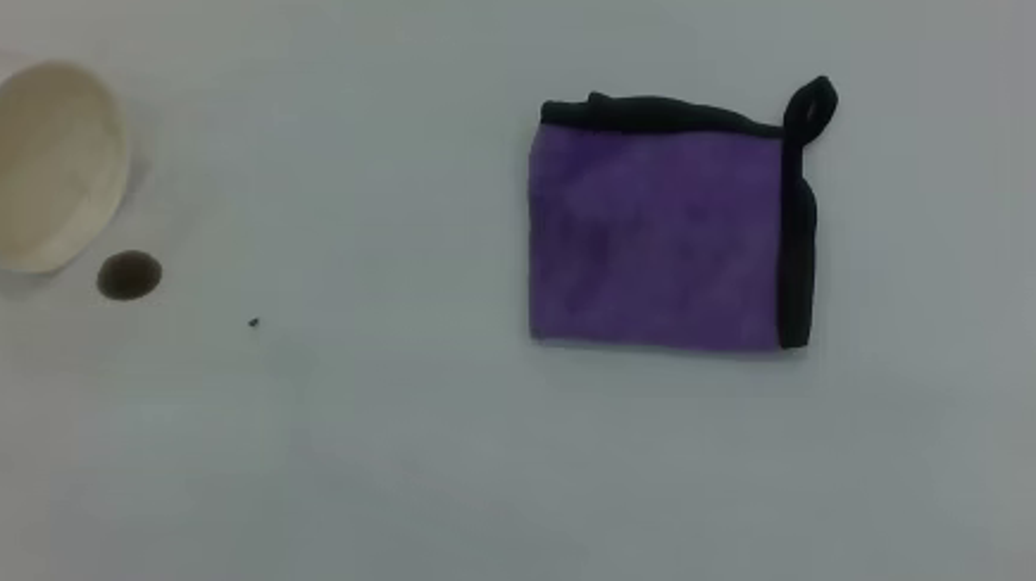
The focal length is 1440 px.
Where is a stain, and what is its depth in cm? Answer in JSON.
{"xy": [129, 275], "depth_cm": 60.6}
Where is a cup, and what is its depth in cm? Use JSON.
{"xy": [8, 146], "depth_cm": 59.9}
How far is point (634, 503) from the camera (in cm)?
53.0
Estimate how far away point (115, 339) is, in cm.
58.8
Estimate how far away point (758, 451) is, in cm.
53.8
